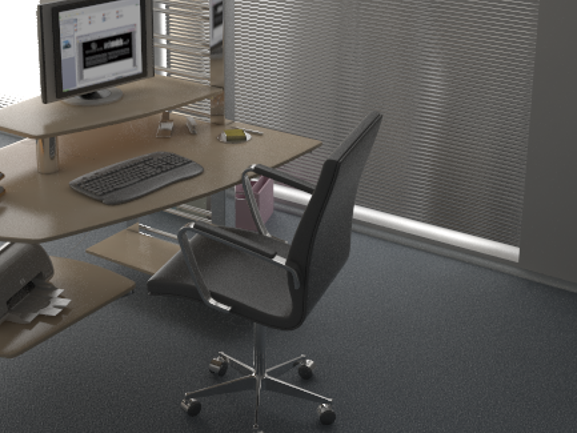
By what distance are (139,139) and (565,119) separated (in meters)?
1.72

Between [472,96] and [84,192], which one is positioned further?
[472,96]

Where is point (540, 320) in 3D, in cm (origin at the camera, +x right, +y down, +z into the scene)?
(99, 41, 484)

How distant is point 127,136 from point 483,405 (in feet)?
5.43

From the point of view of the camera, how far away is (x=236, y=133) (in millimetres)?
4574

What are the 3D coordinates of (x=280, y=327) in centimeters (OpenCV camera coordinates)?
(-3, 35, 378)

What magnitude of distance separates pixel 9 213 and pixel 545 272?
2.38 metres

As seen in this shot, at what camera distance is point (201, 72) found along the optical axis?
5.90 meters

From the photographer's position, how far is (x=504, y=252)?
5286mm

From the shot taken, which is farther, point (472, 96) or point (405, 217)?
point (405, 217)

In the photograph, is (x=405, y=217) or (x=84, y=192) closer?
(x=84, y=192)

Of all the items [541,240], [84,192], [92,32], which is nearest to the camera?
[84,192]

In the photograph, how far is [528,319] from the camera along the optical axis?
4844 mm

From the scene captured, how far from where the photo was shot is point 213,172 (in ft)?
14.0

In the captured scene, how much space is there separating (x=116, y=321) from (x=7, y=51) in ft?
8.31

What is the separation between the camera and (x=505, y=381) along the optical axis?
4409 mm

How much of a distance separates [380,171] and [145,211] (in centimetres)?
183

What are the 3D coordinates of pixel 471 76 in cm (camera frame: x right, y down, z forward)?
(78, -60, 509)

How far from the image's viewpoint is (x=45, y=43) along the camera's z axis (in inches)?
166

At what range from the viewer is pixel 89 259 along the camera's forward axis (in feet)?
17.3

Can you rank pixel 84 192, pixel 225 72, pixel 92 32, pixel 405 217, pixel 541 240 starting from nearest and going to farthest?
pixel 84 192, pixel 92 32, pixel 225 72, pixel 541 240, pixel 405 217

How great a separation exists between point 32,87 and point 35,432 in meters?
3.04

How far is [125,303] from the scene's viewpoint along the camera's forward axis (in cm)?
489
